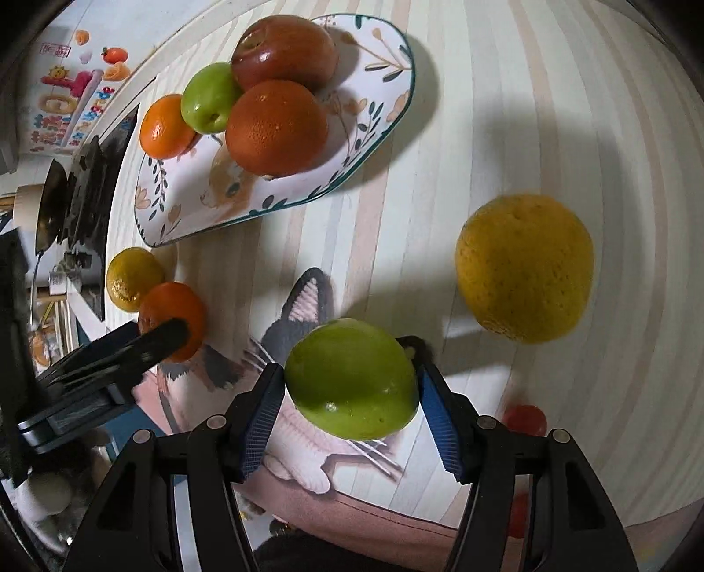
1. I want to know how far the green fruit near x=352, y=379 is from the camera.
9.6 cm
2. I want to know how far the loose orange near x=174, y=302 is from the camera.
16.3 cm
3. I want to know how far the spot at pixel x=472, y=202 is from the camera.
11.9 cm
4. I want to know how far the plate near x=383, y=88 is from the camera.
11.6 cm
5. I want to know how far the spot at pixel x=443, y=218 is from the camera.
12.5 cm
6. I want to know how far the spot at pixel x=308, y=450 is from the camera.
16.7 cm
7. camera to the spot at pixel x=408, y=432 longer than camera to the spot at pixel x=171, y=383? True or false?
false
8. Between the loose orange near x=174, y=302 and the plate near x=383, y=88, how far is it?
19.1 cm
